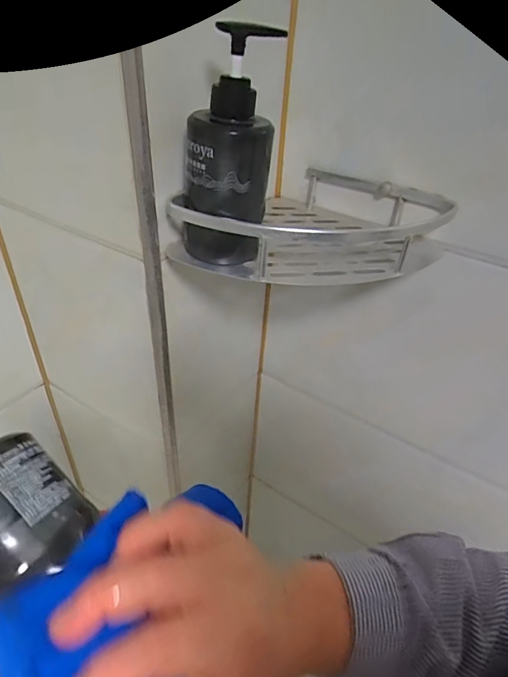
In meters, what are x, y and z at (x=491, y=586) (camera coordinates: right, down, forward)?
(0.154, 0.160, 0.277)

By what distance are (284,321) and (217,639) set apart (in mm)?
474

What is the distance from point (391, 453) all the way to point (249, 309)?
0.993 feet

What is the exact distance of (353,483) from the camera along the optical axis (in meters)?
0.720

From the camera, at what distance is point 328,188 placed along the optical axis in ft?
1.625

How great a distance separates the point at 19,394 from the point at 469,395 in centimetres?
61.0

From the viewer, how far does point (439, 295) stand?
476 mm

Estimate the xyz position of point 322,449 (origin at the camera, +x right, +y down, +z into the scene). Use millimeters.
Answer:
(118, 191, 737)

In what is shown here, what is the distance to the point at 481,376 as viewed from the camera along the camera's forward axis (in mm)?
519

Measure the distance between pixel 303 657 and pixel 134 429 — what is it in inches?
17.07

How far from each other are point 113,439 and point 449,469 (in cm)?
49.9

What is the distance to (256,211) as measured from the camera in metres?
0.373

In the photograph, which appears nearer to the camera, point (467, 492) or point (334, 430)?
point (467, 492)

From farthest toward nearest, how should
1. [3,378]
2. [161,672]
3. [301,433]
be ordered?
[301,433], [3,378], [161,672]

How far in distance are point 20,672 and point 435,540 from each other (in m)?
0.253

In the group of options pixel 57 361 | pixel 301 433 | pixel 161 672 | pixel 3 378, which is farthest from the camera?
pixel 301 433

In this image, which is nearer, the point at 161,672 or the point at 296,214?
the point at 161,672

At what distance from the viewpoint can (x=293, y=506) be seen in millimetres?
836

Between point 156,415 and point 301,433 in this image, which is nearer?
point 156,415

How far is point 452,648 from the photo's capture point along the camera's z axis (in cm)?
25.1

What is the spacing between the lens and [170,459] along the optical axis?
1.938 feet

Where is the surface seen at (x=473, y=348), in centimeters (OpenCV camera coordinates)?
(25.8, 1.2, 50.5)

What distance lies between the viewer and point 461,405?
1.831 feet
